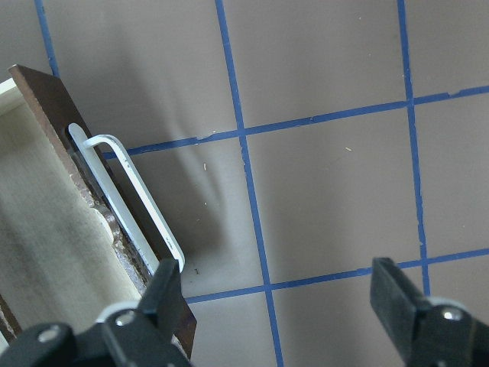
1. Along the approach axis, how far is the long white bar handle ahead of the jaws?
19.6 centimetres
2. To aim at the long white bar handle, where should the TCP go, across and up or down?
17.6 centimetres to the left, 3.5 centimetres up
